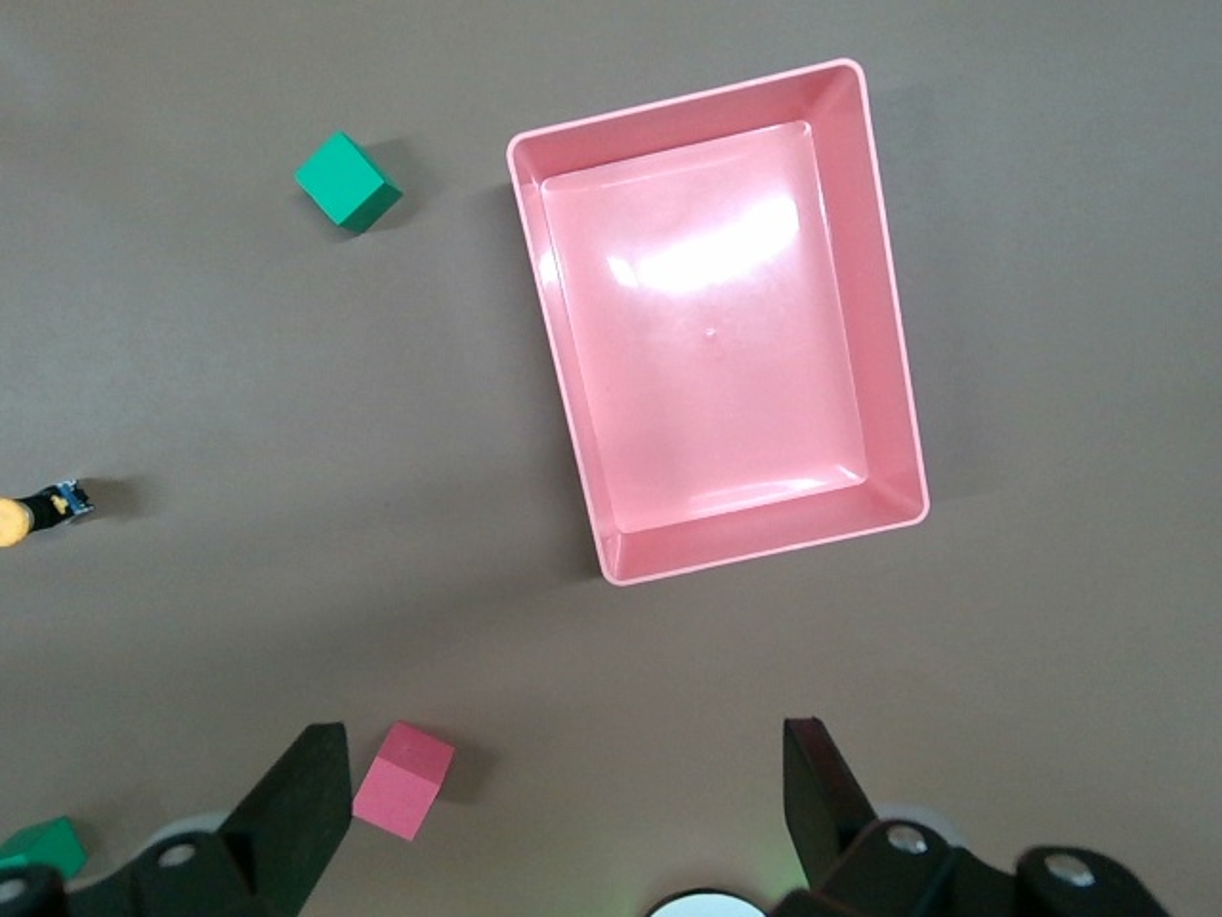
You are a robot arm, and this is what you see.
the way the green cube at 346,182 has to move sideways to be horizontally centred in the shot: right.
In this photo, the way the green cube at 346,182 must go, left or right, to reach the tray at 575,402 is right.
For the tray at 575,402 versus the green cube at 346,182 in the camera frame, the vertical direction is down.
